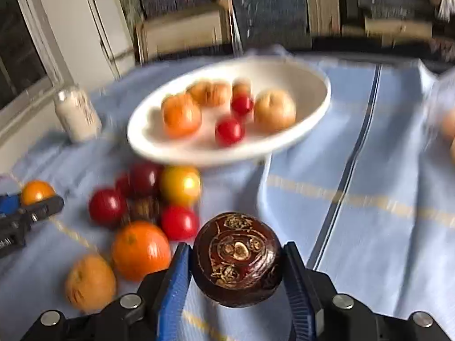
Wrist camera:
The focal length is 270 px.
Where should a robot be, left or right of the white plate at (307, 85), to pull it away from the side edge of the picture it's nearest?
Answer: left
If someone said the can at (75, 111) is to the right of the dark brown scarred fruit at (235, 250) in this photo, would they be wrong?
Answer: yes
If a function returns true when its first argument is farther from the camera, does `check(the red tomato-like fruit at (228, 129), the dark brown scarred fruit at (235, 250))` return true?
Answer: yes
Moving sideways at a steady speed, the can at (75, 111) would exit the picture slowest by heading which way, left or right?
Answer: right
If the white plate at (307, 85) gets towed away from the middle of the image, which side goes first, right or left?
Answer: right
